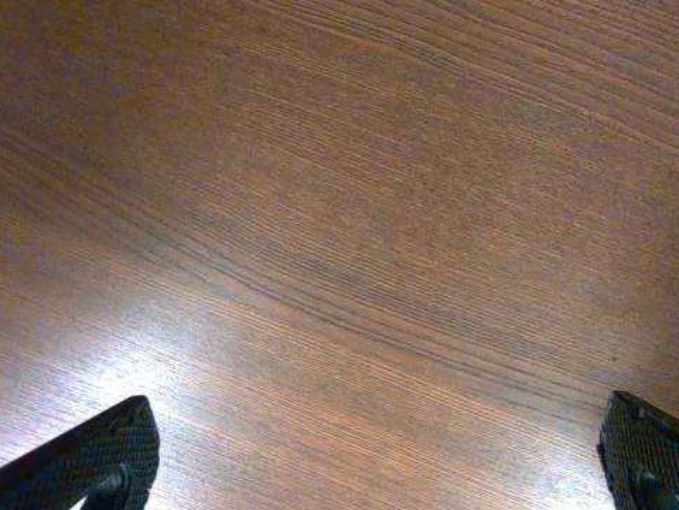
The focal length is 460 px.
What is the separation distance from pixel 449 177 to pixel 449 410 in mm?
146

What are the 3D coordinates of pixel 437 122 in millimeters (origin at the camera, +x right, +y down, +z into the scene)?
(56, -75, 256)

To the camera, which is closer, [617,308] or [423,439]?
[617,308]

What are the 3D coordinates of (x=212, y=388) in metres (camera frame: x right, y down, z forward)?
(-0.085, 0.091, 0.321)

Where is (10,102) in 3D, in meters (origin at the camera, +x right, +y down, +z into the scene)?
(-0.209, -0.097, 0.313)

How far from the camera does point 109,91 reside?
0.297 m

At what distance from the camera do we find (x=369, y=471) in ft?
1.008

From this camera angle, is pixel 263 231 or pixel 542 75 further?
pixel 263 231

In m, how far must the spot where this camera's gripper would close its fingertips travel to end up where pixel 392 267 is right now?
0.186

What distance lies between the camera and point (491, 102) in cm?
24.8

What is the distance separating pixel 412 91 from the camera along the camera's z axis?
25.6 centimetres

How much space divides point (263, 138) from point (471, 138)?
0.402ft

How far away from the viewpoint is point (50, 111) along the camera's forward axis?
1.012ft

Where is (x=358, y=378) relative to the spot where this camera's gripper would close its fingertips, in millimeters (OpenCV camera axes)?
(4, 46, 202)

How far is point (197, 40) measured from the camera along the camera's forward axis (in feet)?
0.914

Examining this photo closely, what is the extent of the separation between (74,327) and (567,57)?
0.358 metres

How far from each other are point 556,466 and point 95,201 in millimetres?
342

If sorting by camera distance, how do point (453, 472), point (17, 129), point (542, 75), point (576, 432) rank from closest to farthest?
point (542, 75) → point (576, 432) → point (453, 472) → point (17, 129)

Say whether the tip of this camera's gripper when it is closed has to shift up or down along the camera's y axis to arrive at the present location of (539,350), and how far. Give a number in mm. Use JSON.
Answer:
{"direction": "down", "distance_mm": 24}

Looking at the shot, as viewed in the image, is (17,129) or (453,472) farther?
(17,129)

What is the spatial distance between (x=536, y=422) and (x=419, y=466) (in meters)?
0.082

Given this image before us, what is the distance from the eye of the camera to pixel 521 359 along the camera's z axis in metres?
0.270

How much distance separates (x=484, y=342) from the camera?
0.898ft

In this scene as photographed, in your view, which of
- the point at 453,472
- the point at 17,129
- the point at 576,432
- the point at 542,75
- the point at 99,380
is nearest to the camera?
the point at 542,75

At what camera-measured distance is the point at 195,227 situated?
0.301 metres

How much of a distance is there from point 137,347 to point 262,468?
11.9cm

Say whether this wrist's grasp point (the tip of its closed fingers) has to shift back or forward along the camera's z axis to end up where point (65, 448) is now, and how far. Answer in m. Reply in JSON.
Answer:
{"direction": "back", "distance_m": 0.020}
